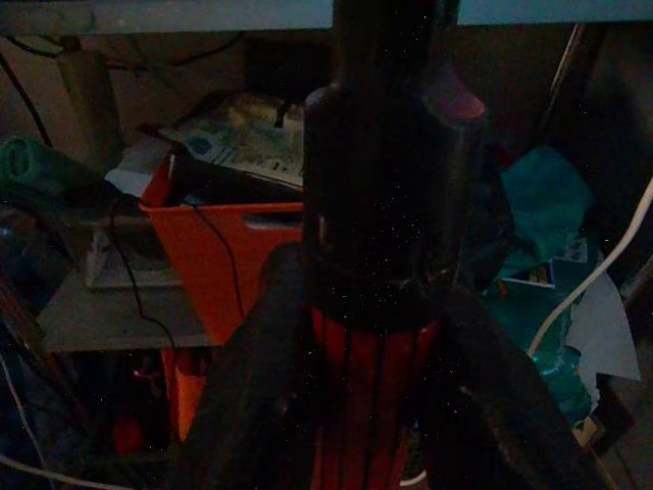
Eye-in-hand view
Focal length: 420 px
How far is it from pixel column 545, row 56 over to pixel column 616, row 250 in centimeters?

44.6

Which of pixel column 364, row 462 or pixel column 173, row 68 is the shorter distance from the camera?

pixel column 364, row 462

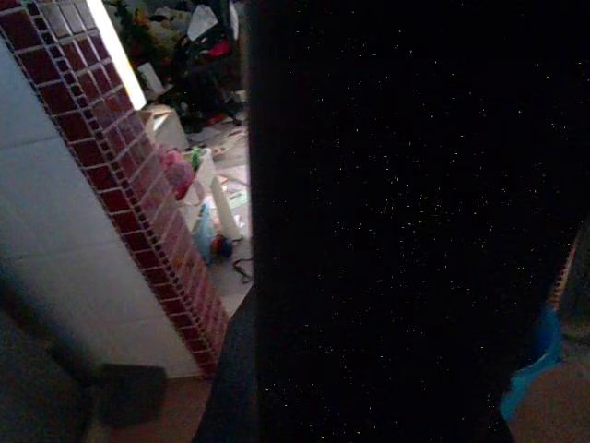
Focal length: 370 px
How far is it from pixel column 84, row 310 over to pixel column 53, row 316 in centimeters?

8.4

Which of pixel column 170, row 293 or pixel column 79, row 87 is the shorter distance from the camera?

pixel column 79, row 87

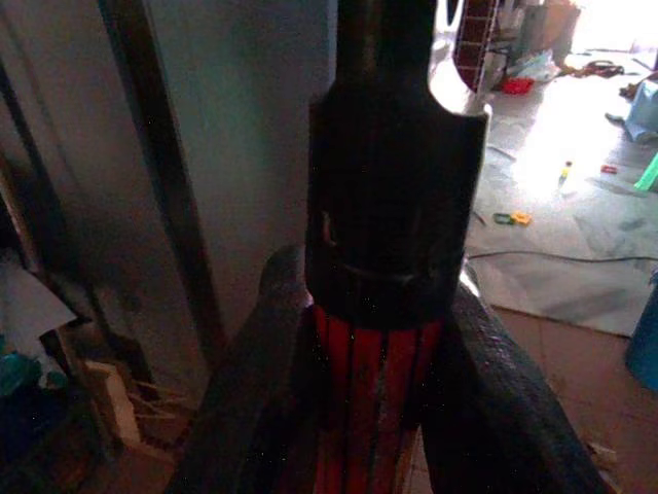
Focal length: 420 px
How far is it from pixel column 19, row 359 over to pixel column 271, row 382 in centimeters?

61.5

Which of pixel column 375, row 387 or pixel column 19, row 359 is the shorter distance from the camera?

pixel column 375, row 387

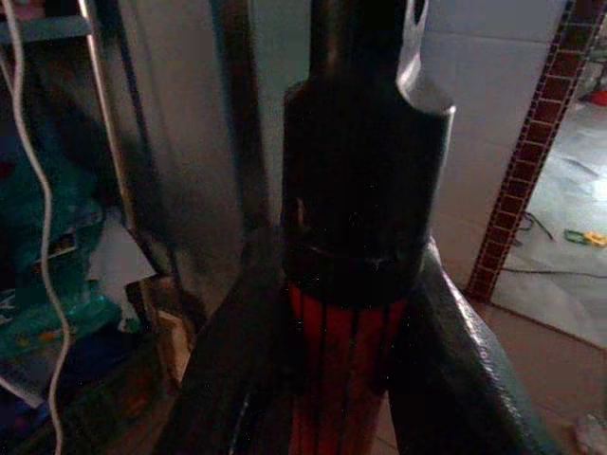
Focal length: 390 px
How far is it from pixel column 377, row 357 over to pixel column 119, row 73 in centimeters?

64.2

Which of pixel column 119, row 73 or pixel column 132, row 227 is the shorter distance from the camera?

pixel column 119, row 73

